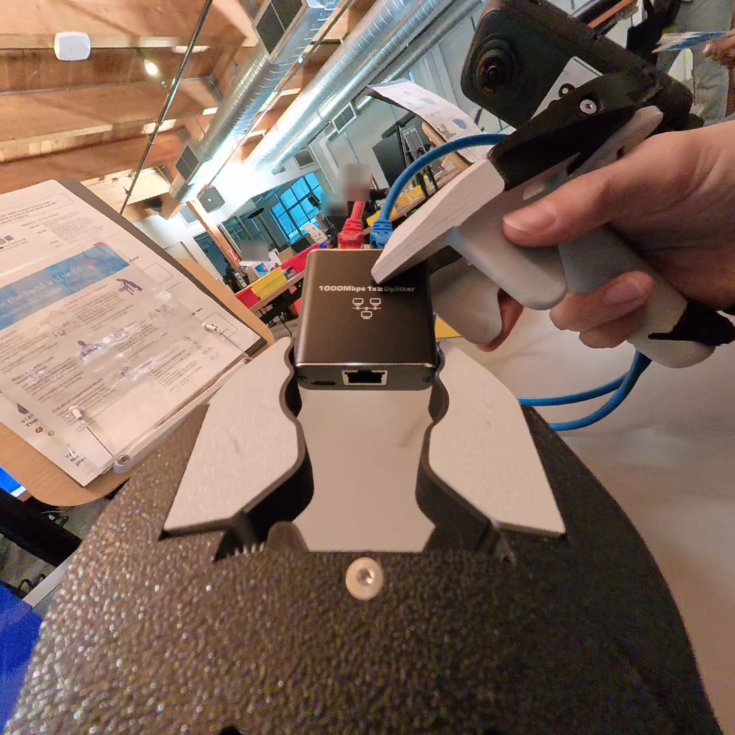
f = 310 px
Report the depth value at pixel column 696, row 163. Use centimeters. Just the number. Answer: 10.8
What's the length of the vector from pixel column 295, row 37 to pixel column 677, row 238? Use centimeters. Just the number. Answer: 446.6
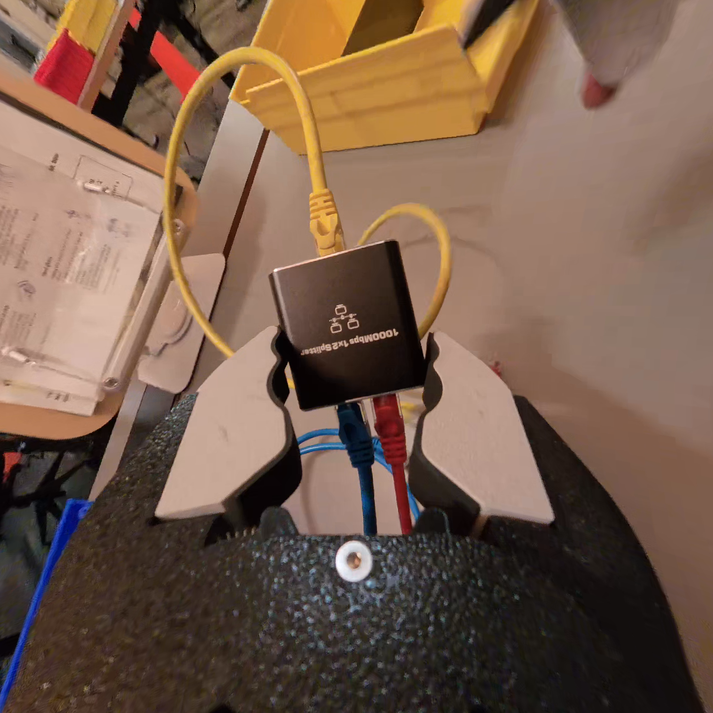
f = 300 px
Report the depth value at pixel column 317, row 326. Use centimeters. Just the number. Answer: 11.5
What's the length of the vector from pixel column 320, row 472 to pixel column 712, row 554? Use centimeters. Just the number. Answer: 25.9
